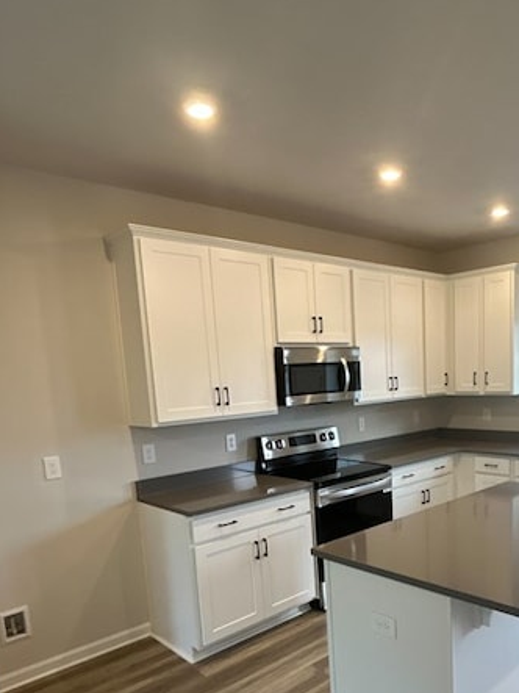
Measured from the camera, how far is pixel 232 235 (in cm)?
413

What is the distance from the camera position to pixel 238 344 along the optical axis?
3597 millimetres

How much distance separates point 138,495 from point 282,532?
938 millimetres

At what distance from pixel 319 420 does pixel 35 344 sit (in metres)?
2.10

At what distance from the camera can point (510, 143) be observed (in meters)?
2.91

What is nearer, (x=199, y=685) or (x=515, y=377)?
(x=199, y=685)

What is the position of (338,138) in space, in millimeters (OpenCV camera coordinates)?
(427, -993, 2921)

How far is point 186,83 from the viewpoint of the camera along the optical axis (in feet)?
8.08

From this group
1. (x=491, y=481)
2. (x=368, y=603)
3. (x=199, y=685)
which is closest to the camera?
(x=368, y=603)

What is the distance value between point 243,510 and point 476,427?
119 inches

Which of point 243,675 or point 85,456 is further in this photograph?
point 85,456

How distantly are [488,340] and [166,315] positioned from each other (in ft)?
9.47

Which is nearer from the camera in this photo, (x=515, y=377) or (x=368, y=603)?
(x=368, y=603)

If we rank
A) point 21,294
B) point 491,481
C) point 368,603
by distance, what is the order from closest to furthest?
1. point 368,603
2. point 21,294
3. point 491,481

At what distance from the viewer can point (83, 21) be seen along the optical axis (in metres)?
2.10

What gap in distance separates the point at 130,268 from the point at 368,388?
2.01 meters

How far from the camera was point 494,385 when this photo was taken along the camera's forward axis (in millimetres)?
4598

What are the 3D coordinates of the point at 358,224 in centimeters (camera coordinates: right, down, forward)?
(84, -93, 453)

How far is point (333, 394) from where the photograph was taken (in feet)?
13.1

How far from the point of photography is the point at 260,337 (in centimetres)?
370

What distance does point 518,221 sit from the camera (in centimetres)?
436

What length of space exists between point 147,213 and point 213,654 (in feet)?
9.08

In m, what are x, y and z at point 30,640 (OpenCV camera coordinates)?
(-1.29, 1.68, 3.02)
